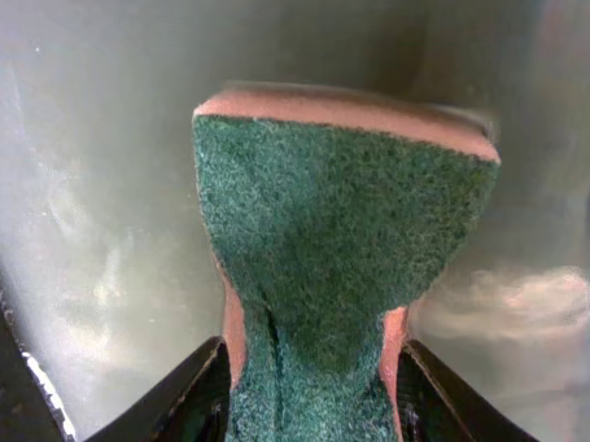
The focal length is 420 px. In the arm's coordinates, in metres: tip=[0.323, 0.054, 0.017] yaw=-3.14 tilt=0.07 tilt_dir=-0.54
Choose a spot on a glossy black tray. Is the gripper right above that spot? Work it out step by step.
Glossy black tray: at (55, 170)
Going straight down, the gripper lands at: (310, 361)
Error right in the image ≈ -0.065 m
Error up in the image ≈ 0.036 m
Image right, in the arm's axes = (cos(yaw), sin(yaw)) = (cos(-3.14), sin(-3.14)) = (-1.000, -0.002)
Image up, in the arm's axes = (-sin(yaw), cos(yaw)) = (0.002, -1.000)
Move = error right · image right + error up · image up = -0.065 · (-1.000, -0.002) + 0.036 · (0.002, -1.000) = (0.065, -0.036) m
New position = tip + move = (0.323, 0.054) + (0.065, -0.036) = (0.388, 0.018) m
Length of the move = √(0.065² + (-0.036)²) = 0.074 m
Lined up (within 0.02 m)? 0.074 ≥ 0.02, so no
